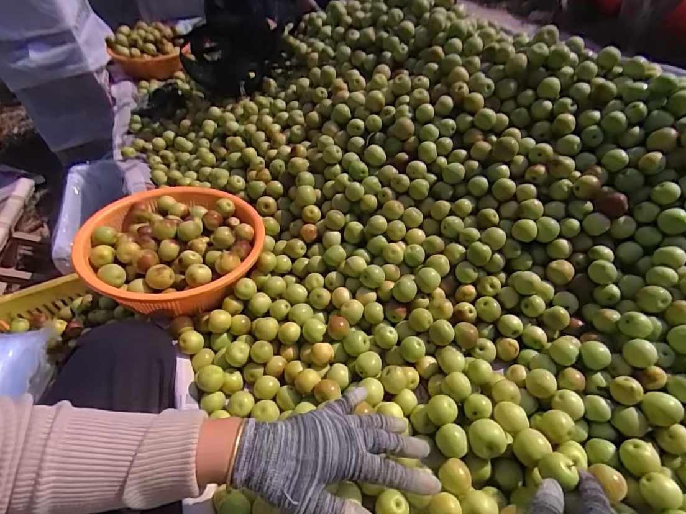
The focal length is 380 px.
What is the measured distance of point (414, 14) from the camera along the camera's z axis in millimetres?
729

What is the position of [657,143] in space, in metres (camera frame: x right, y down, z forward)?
(0.452, -0.164, 0.544)

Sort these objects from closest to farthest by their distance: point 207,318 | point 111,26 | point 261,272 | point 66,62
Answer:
point 207,318 → point 261,272 → point 66,62 → point 111,26

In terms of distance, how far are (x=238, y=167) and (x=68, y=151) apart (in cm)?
146.9

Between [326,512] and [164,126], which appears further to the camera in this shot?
[164,126]

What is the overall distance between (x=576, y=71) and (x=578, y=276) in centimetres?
34.4

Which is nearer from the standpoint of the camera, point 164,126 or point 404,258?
point 404,258

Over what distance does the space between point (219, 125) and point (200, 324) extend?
57.7cm

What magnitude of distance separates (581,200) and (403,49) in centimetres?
42.3

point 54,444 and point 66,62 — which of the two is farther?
point 66,62

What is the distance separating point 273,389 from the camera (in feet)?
1.643

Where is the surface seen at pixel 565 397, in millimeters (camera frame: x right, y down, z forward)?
(261, 165, 444)

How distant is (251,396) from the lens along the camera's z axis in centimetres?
48.7

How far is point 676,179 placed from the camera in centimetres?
53.1

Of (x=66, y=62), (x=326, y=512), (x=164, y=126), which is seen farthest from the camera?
(x=66, y=62)

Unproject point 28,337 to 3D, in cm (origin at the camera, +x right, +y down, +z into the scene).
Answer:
(-61.0, 15.6, 73.4)

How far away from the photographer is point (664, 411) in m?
0.420

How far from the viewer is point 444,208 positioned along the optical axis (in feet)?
2.002

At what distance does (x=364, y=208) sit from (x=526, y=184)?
0.852 ft

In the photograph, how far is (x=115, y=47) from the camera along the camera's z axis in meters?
1.512

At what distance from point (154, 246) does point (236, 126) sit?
39.9 centimetres

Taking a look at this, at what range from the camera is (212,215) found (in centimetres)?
64.6

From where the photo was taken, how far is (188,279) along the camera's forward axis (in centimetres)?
54.6
